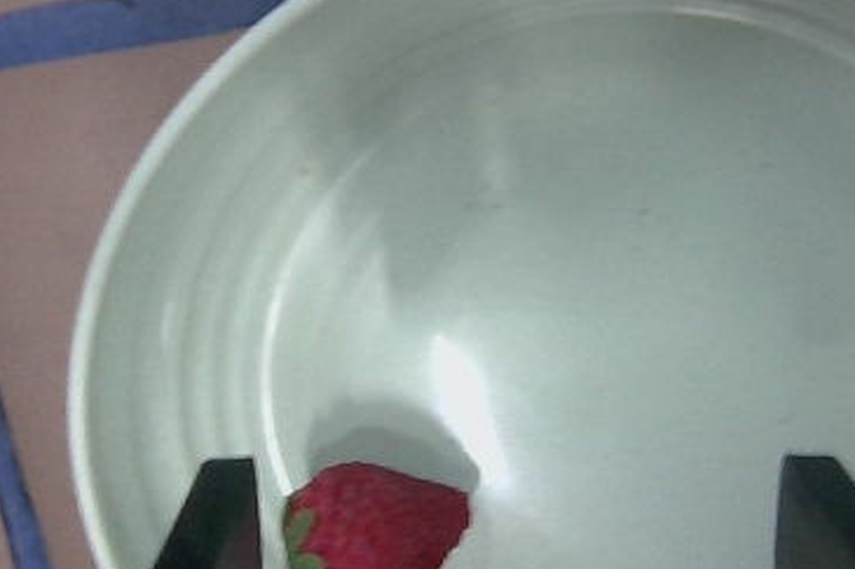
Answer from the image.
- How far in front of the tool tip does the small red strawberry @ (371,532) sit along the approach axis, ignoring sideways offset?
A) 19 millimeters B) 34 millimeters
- B
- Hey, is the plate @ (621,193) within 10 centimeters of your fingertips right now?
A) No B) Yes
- B
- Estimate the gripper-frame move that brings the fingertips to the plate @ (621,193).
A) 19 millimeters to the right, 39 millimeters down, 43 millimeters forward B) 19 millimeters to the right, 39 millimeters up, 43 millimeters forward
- B
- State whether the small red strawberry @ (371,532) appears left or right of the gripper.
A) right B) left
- B
